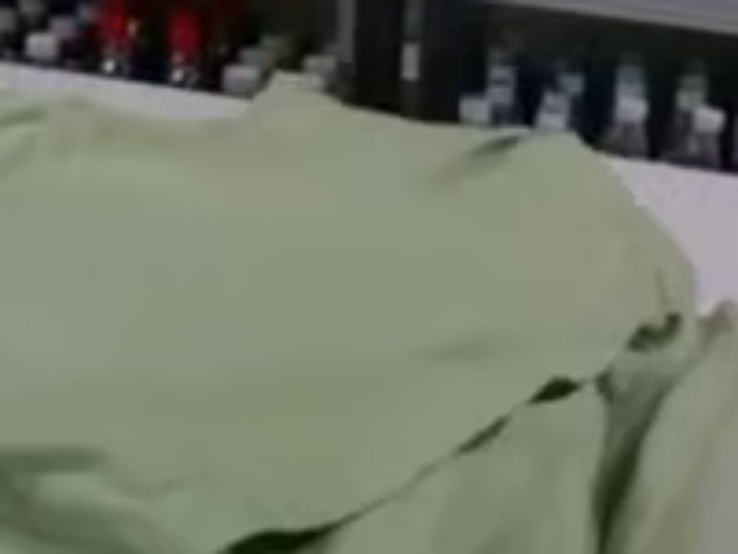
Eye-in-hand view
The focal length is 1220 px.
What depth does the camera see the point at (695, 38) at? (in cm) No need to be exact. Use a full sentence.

The point at (695, 38) appears at a camera distance of 144 cm.

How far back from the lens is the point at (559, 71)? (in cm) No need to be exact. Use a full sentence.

The camera's distance to the point at (559, 71) comes out to 142 cm.

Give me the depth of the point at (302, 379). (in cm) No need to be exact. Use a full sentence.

The scene depth at the point at (302, 379) is 37 cm.

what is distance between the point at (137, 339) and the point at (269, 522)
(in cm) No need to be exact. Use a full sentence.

The distance separating the point at (137, 339) and the point at (269, 522) is roughly 11 cm.

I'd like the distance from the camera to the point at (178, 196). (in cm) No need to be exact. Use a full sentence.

The camera's distance to the point at (178, 196) comes out to 47 cm.

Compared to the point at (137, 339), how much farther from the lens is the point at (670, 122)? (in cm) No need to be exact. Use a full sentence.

The depth of the point at (670, 122) exceeds that of the point at (137, 339) by 92 cm.

